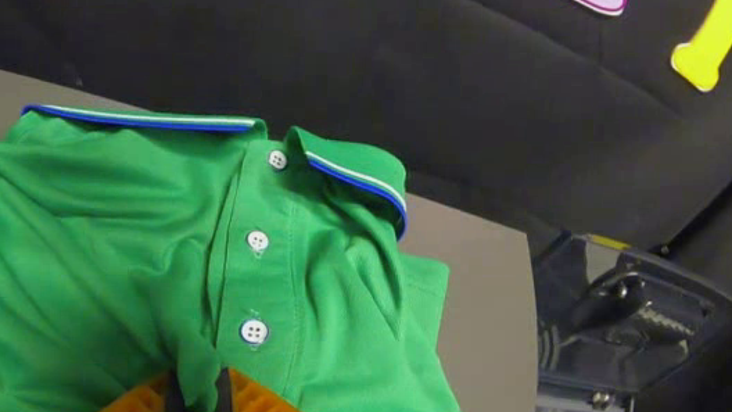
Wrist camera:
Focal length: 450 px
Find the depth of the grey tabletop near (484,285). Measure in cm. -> 23.0 centimeters
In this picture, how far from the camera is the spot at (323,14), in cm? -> 58.1 centimeters
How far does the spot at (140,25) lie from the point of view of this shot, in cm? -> 56.0 centimeters
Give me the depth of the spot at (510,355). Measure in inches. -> 8.0 inches
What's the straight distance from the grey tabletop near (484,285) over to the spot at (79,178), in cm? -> 20.1 centimeters
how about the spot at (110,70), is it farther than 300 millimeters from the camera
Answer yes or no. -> Yes
